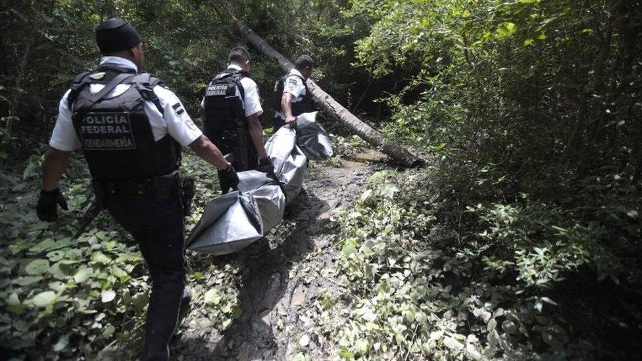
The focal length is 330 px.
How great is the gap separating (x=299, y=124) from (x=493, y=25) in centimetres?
269

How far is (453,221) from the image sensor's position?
3326mm

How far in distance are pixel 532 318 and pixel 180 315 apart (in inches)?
106

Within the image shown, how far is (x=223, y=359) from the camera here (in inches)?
100.0

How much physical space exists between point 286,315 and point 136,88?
2111 millimetres

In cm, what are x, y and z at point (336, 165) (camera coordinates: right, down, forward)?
(27, -27, 587)

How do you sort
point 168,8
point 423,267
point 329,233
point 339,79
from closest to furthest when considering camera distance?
point 423,267, point 329,233, point 168,8, point 339,79

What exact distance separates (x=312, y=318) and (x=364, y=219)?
1.33 meters

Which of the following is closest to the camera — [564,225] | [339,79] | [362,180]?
[564,225]

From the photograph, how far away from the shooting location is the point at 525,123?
2814mm

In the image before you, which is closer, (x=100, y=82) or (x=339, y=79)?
(x=100, y=82)

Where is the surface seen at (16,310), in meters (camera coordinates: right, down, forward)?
(-1.83, 0.78, 2.00)

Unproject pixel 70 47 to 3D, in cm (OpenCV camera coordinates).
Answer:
(-389, -206, 518)

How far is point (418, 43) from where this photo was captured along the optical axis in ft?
12.2

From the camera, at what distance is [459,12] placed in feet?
8.89

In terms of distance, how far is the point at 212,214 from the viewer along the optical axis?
2.71 metres

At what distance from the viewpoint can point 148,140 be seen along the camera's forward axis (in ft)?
7.34

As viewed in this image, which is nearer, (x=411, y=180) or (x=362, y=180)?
(x=411, y=180)

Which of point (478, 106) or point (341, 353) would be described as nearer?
point (341, 353)

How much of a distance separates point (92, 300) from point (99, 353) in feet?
1.23

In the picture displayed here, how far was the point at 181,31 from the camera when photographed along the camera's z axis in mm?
7684

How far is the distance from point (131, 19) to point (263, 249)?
5949mm

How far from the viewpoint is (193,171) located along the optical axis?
15.9 feet
